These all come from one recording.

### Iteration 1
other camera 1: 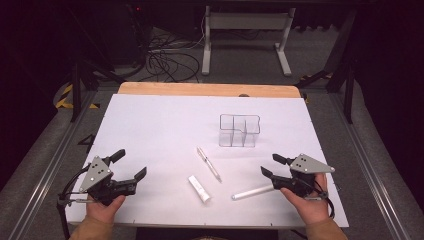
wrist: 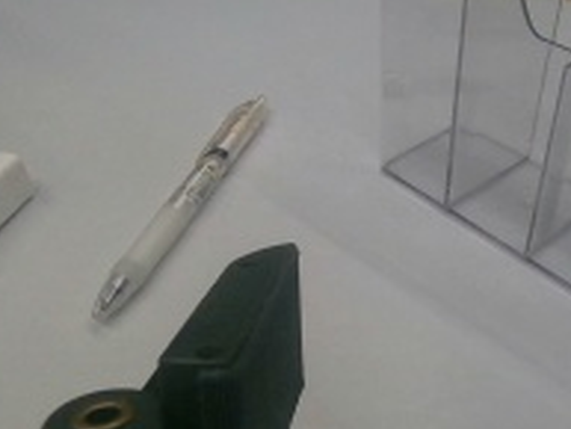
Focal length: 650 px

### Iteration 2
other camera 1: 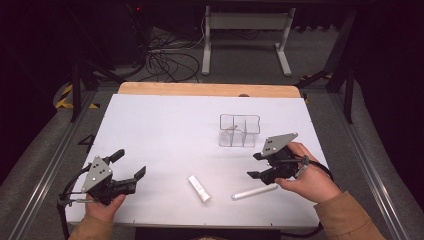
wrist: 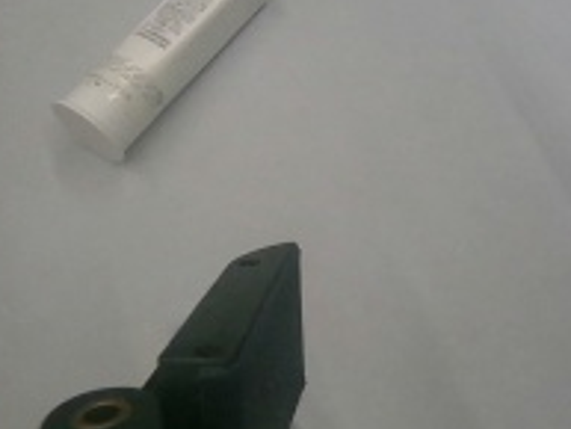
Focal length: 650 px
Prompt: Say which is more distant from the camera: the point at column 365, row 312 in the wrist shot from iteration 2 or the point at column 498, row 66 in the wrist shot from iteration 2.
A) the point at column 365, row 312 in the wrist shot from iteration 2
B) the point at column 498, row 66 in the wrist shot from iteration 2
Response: B

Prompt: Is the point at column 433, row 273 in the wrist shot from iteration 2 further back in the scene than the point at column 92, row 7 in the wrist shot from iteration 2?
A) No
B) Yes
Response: A

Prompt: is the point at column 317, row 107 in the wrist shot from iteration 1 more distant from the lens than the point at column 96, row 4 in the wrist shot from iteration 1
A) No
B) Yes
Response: A

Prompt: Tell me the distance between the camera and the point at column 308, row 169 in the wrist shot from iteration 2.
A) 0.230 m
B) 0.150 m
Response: A

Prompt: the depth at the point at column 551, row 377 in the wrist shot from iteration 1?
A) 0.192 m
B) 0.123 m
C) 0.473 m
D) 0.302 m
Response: A

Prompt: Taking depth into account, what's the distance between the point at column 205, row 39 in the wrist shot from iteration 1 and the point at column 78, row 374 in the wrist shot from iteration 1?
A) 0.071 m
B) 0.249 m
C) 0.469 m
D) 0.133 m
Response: B

